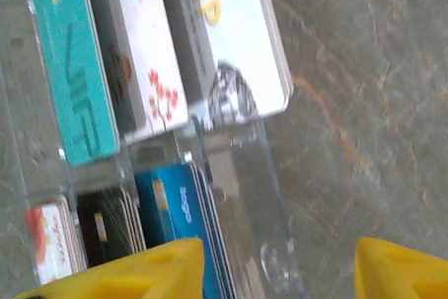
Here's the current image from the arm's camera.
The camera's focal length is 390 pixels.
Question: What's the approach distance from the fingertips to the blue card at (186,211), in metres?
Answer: 0.037m along the approach axis.

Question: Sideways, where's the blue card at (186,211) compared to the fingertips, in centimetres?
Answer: Roughly 3.3cm to the left for the blue card at (186,211).

